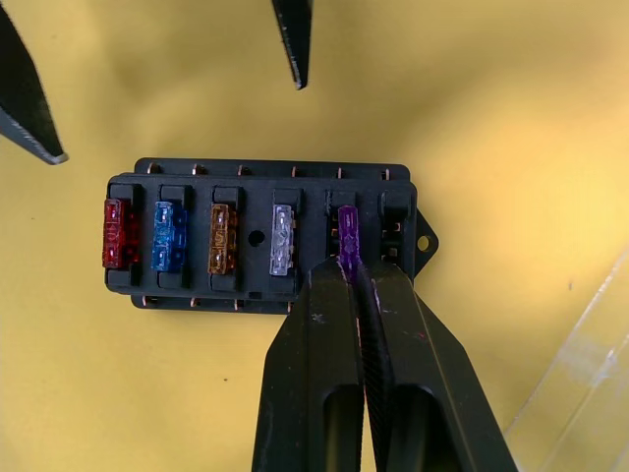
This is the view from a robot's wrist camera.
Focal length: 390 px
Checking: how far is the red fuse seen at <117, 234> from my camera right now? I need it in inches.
4.7 in, roughly.

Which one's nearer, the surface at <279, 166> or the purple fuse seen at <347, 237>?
The purple fuse seen at <347, 237>.

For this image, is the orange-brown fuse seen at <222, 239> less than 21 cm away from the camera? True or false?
true

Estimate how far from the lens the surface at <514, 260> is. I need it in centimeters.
Somewhere near 13.5 cm.

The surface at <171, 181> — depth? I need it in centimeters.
I'd say 12.3 cm.

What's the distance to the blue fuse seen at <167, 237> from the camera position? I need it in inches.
Its depth is about 4.6 in.

